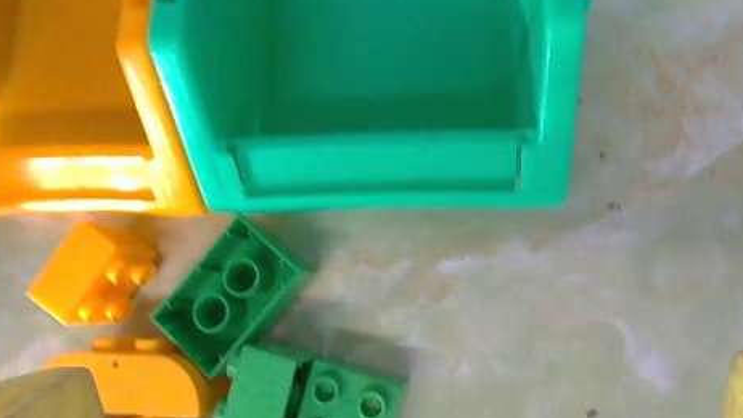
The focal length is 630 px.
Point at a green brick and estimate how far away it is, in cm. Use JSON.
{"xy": [245, 282], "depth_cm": 22.3}
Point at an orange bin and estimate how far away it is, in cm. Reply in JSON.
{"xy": [24, 100], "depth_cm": 26.9}
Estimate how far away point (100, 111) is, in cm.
26.3
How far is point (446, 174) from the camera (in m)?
0.202
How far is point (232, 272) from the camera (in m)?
0.222
